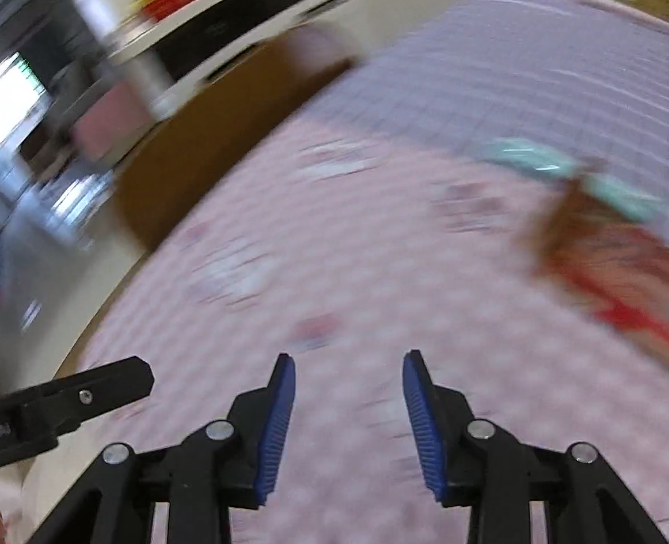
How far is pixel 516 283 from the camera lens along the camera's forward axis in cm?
21.1

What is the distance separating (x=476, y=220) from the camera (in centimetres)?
24.6

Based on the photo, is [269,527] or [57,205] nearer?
[269,527]

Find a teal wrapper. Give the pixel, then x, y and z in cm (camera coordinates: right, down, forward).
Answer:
(562, 165), at (18.9, -8.9, 24.3)

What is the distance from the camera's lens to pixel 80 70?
10.914ft

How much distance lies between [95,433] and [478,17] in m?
0.757

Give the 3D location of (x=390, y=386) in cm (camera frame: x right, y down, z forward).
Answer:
(3.3, 6.9, 20.4)

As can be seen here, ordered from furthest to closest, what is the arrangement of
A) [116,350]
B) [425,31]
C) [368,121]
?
1. [425,31]
2. [368,121]
3. [116,350]

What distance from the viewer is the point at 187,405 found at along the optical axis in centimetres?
23.9

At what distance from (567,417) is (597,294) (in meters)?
0.076

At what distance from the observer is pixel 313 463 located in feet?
0.628

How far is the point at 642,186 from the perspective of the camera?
0.680 feet

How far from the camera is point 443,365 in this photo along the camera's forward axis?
200 millimetres

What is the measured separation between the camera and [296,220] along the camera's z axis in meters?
0.303

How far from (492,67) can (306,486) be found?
18.18 inches

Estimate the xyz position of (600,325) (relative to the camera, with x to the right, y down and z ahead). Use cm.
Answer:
(16.5, 3.3, 17.4)

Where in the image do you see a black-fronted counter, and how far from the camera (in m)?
(251, 21), 0.887 m

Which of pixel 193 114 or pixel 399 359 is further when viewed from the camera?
pixel 193 114

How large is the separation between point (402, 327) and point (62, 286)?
234.8 cm
